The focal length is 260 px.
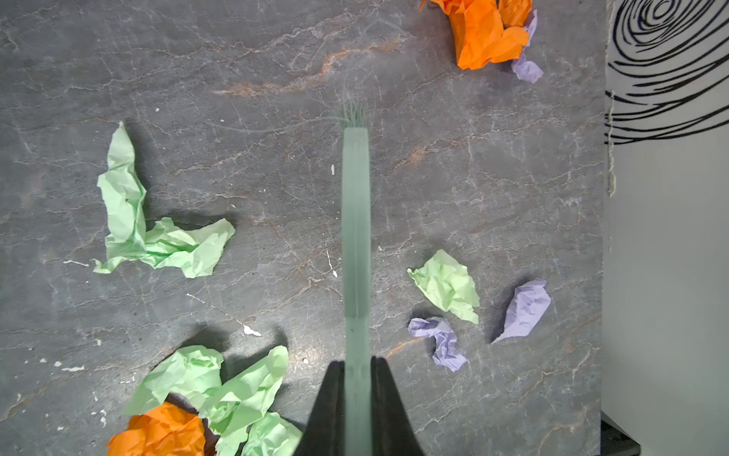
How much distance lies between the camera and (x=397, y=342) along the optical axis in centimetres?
25.2

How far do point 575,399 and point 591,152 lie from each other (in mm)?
278

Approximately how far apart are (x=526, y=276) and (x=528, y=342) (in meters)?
0.071

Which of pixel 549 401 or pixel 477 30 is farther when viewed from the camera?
pixel 549 401

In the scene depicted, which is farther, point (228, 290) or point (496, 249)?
point (496, 249)

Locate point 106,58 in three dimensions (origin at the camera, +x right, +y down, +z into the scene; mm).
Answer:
(-187, -118, 191)

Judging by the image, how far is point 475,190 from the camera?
26.9 cm

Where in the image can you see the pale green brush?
(356, 220)

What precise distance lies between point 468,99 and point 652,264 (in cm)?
30.6

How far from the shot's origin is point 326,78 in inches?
9.06

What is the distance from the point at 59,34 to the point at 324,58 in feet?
0.628

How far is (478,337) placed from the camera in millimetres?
274

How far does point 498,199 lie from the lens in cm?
27.6

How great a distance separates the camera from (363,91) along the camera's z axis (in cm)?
23.9

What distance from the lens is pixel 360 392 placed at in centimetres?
7.4

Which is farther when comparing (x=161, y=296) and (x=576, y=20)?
(x=576, y=20)

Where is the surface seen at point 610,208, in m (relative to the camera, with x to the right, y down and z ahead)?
(0.358, -0.024, 0.358)

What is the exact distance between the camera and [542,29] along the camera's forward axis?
286mm
